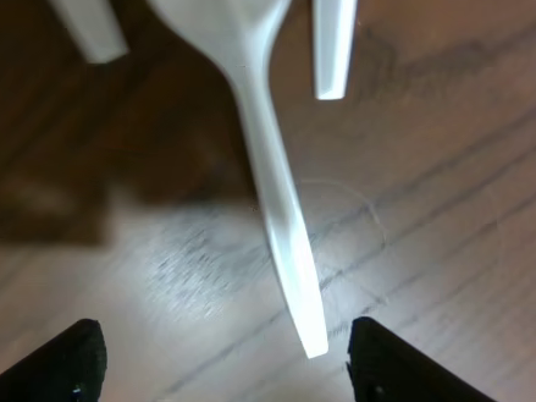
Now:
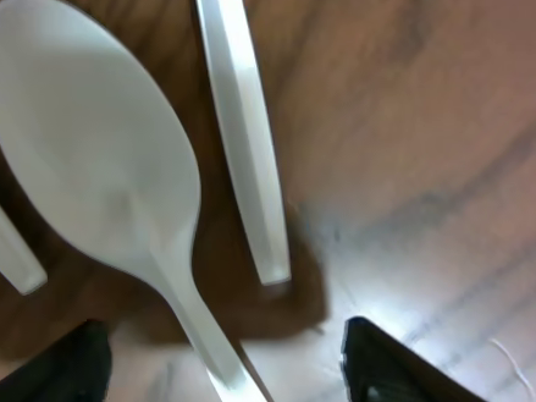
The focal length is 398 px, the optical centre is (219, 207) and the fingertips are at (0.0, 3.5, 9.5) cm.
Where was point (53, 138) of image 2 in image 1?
out of view
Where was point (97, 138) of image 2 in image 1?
out of view
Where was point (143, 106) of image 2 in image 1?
out of view
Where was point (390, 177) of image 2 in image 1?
[450, 17]
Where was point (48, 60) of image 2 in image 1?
out of view
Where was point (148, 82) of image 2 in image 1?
out of view
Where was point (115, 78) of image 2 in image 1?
out of view
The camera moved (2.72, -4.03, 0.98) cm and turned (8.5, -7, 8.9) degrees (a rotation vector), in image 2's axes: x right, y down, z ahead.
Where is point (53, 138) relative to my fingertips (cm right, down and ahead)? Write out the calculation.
Same point in image 1: out of view, so can't triangulate
Depth by eye ≈ 8.9 cm
Right of the camera = (x - centre x) · depth / focal length = (53 - 219) · 8.9 / 398 = -3.7 cm
Down from the camera = (y - centre y) · depth / focal length = (138 - 207) · 8.9 / 398 = -1.5 cm
From the fingertips = (right, down, depth) - fingertips = (-3.7, -1.5, 8.9) - (0.0, 3.5, 9.5) = (-3.7, -5.0, -0.6) cm
Would closing now pinch that exact spot? no
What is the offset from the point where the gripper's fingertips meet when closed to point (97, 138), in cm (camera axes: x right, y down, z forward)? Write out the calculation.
Same point in image 1: out of view, so can't triangulate
Depth by eye ≈ 8.9 cm
Right of the camera = (x - centre x) · depth / focal length = (97 - 219) · 8.9 / 398 = -2.7 cm
Down from the camera = (y - centre y) · depth / focal length = (138 - 207) · 8.9 / 398 = -1.5 cm
From the fingertips = (right, down, depth) - fingertips = (-2.7, -1.5, 8.9) - (0.0, 3.5, 9.5) = (-2.7, -5.0, -0.6) cm
Would closing now pinch that exact spot? no
